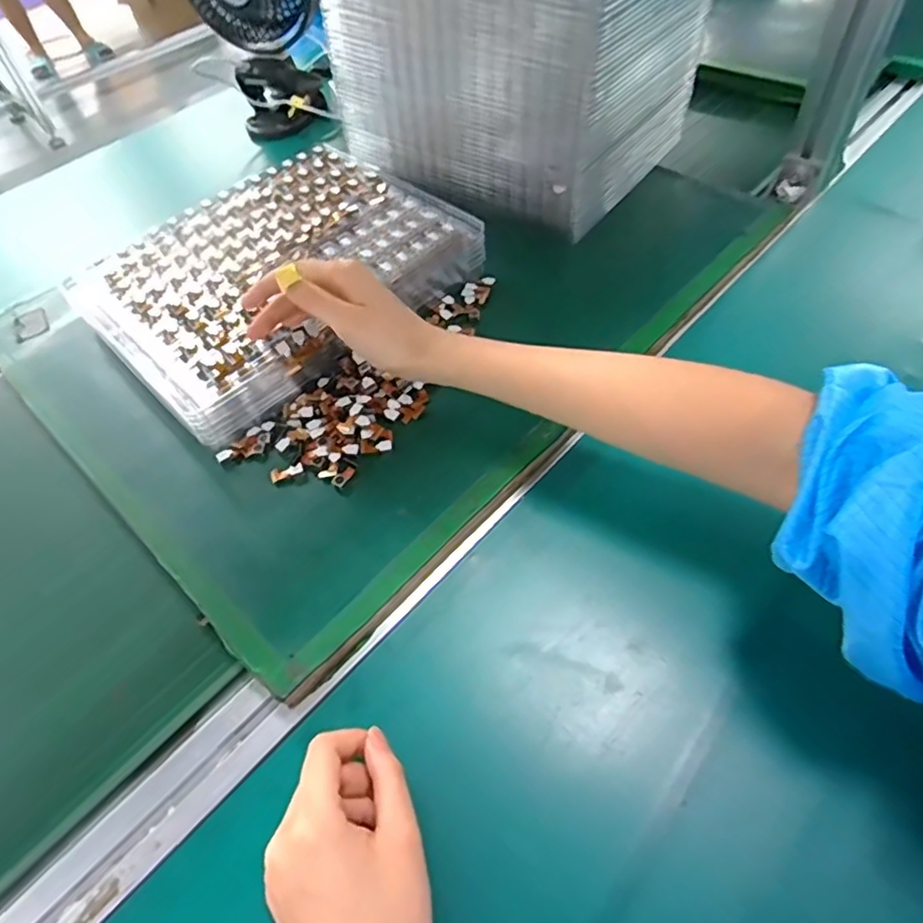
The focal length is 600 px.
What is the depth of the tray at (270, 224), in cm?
51.7
